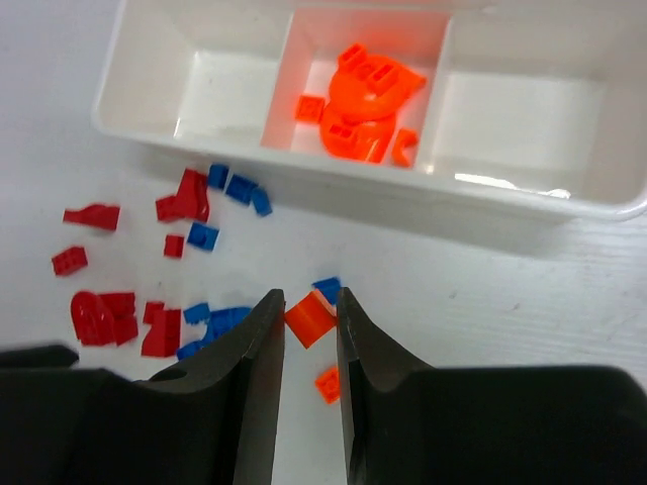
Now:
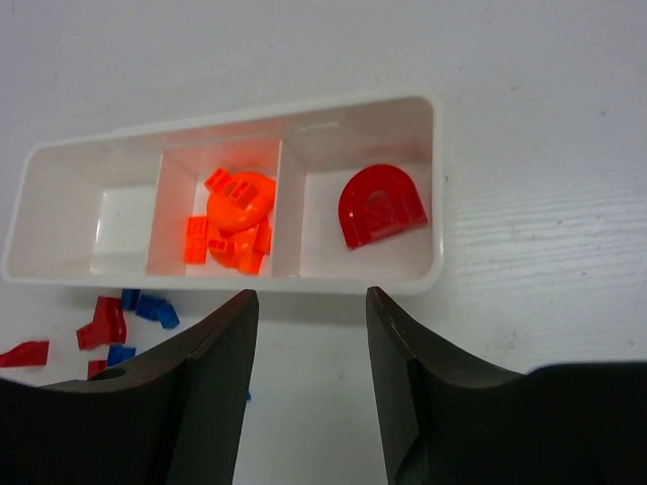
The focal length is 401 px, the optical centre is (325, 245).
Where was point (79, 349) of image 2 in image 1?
[157, 220]
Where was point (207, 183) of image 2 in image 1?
[341, 58]
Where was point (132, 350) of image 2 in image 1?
[215, 232]
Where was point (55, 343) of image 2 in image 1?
[127, 210]
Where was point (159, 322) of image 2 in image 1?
[251, 207]
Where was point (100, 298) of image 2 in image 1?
[187, 170]
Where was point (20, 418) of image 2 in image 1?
on the gripper
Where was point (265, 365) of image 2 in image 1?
[366, 270]
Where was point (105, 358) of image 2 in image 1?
[186, 235]
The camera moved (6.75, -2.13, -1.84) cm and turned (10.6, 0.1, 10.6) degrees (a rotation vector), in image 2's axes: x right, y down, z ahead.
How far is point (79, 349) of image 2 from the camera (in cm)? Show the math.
Same point in image 1: (157, 220)
Lens distortion: small
With the camera's turn undone = (157, 220) rotated by (-10.6, -0.1, -10.6) degrees = (159, 326)
Disparity in x = 159 - 79 = 80 px
Pixels from centre = 159 - 325 = -166 px
Depth = (focal length × move right - pixels from centre × move ahead) / disparity = (401 × 6.75 - (-166) × (-1.84)) / 80 = (2706.75 - 305.44) / 80 = 2401.31 / 80 = 30.0 cm
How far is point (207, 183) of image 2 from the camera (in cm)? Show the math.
Same point in image 1: (341, 58)
Lens distortion: small
With the camera's turn undone = (341, 58) rotated by (-10.6, -0.1, -10.6) degrees = (313, 142)
Disparity in x = 313 - 207 = 106 px
Pixels from centre = 313 - 325 = -12 px
Depth = (focal length × move right - pixels from centre × move ahead) / disparity = (401 × 6.75 - (-12) × (-1.84)) / 106 = (2706.75 - 22.08) / 106 = 2684.67 / 106 = 25.3 cm
